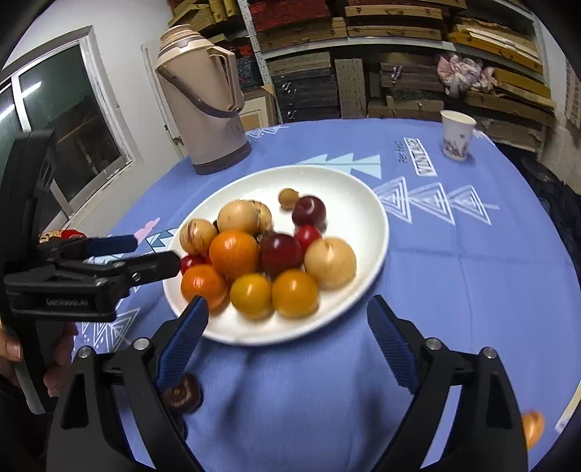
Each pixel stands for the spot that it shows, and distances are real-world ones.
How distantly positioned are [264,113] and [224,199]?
1152 mm

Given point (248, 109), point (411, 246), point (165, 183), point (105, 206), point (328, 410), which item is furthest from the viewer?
point (248, 109)

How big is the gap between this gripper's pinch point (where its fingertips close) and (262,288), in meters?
0.053

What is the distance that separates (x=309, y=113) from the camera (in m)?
1.251

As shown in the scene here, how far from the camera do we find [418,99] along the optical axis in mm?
906

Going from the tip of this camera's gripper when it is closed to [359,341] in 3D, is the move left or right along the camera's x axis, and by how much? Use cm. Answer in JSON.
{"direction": "right", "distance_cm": 5.8}

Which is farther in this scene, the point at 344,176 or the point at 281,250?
the point at 344,176

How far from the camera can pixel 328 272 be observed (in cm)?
17.5

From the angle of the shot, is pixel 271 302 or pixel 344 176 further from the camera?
pixel 344 176

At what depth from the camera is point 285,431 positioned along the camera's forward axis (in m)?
0.120

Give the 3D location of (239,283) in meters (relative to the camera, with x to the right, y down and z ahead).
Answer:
(-0.040, 0.037, 0.181)

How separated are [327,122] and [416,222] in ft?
1.443

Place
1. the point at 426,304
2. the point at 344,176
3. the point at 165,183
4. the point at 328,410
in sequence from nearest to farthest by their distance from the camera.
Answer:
the point at 328,410 → the point at 426,304 → the point at 344,176 → the point at 165,183

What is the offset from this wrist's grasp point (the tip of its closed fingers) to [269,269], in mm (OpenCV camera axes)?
(-16, -11, 60)

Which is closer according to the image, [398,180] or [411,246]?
[411,246]

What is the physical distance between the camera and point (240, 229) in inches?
8.49

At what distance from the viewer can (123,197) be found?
3.616ft

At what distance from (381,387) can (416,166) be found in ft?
1.112

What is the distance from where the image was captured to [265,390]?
0.487 feet

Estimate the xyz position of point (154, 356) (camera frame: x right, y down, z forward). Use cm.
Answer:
(-5.0, 4.4, 6.5)

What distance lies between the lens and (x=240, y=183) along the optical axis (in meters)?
0.329

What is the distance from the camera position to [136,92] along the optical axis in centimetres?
96.6

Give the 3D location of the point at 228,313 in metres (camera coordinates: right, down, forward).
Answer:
(-0.057, 0.072, 0.203)

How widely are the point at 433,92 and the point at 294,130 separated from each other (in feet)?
3.263

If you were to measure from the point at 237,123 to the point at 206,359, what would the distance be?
484 mm

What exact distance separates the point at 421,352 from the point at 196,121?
1.681 ft

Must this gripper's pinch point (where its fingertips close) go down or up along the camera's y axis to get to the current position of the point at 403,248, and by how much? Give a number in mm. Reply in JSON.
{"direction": "up", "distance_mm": 27}
